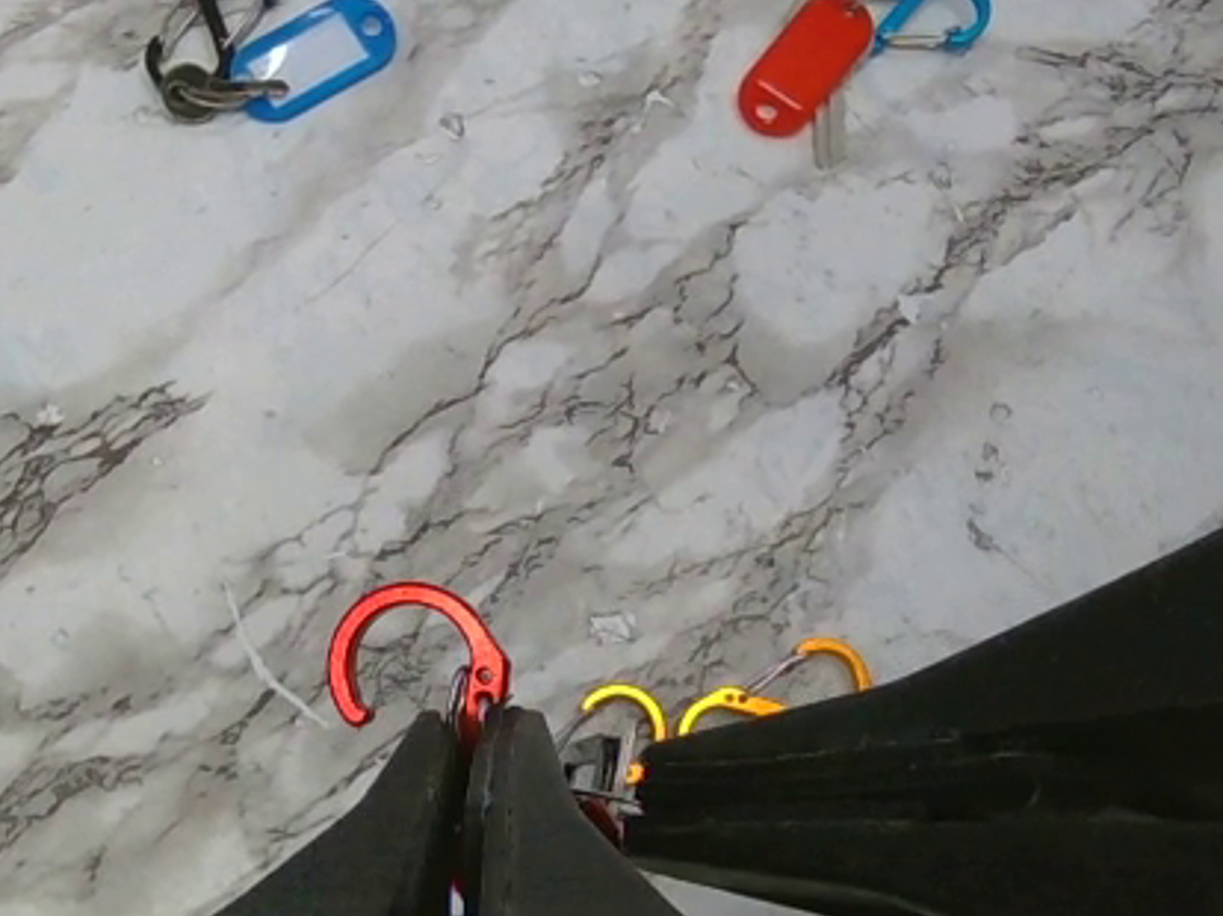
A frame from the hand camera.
Prompt: If a hand at the photo's centre reaches for the blue-tag key near (338, 45), does it go right or left?
Response: left

Prompt: If a robot correctly reported which side of the blue-tag key near (338, 45) the red-tagged key near (825, 39) is on, what did it report, right or left?
Response: right

